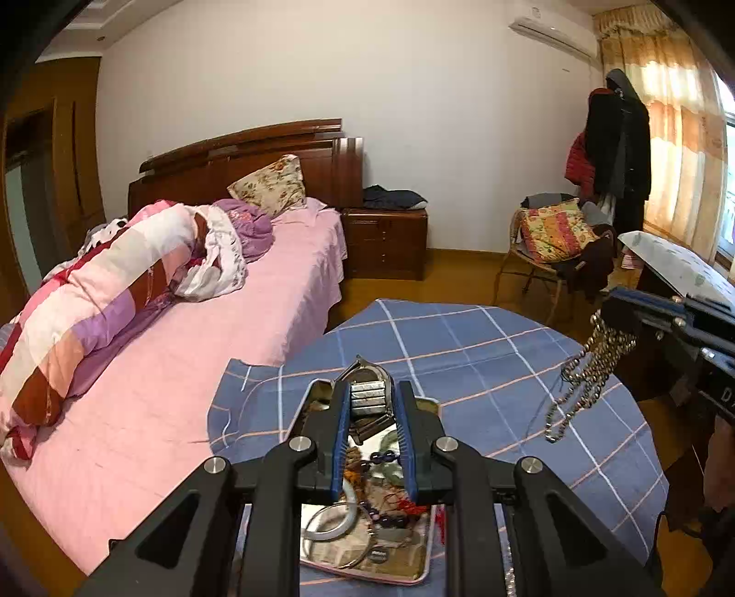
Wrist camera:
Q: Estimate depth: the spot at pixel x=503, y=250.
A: About 214.1 centimeters
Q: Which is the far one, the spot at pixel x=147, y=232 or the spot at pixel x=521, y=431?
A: The spot at pixel x=147, y=232
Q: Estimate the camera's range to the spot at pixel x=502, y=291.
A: About 174.1 centimeters
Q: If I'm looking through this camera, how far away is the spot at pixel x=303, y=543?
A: About 19.1 centimeters
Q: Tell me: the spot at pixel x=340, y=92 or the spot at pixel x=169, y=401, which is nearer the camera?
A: The spot at pixel x=169, y=401
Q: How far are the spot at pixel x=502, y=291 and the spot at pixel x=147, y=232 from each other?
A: About 191.7 centimeters
